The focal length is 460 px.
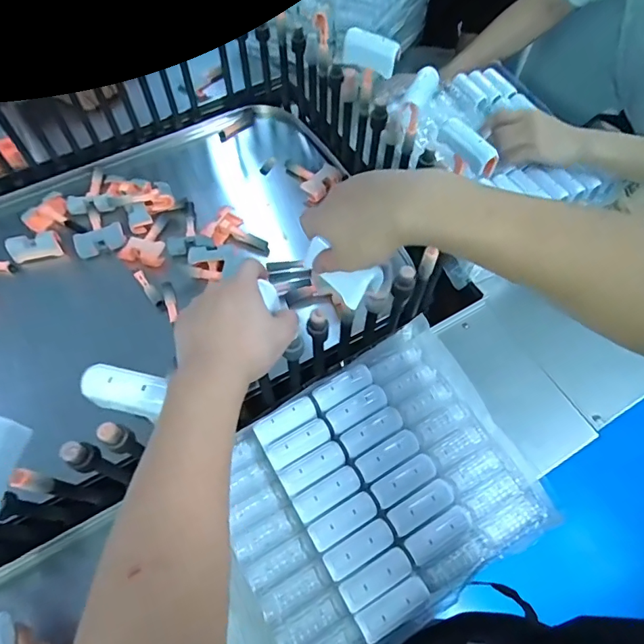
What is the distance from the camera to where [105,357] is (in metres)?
0.790

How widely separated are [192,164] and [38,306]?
44.2 centimetres

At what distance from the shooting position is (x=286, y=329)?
0.404 m

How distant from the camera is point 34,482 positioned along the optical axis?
41.4cm

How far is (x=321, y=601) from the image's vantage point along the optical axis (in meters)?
0.470

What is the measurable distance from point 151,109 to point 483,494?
0.846 meters

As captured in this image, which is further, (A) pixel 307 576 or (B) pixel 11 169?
(B) pixel 11 169

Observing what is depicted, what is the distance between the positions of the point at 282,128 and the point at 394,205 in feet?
2.346

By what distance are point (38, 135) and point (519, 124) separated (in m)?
0.793

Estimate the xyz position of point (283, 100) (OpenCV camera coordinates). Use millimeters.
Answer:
(-79, -448, 926)

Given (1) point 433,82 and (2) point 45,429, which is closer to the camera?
(1) point 433,82

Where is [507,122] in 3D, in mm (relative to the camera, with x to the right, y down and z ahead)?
(273, -293, 673)

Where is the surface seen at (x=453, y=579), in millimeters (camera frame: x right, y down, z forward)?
(137, 268, 477)

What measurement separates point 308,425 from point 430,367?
0.182 metres

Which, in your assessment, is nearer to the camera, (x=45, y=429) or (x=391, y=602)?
(x=391, y=602)

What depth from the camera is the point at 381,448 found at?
52.4 cm

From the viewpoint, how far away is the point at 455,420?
22.32 inches

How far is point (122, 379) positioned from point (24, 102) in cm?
65.0

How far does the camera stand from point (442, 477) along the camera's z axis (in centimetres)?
52.1

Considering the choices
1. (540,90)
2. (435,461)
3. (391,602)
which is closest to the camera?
(391,602)

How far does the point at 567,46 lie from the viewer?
4.057ft

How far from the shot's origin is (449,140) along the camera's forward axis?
21.55 inches

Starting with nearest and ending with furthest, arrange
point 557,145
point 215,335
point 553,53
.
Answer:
1. point 215,335
2. point 557,145
3. point 553,53
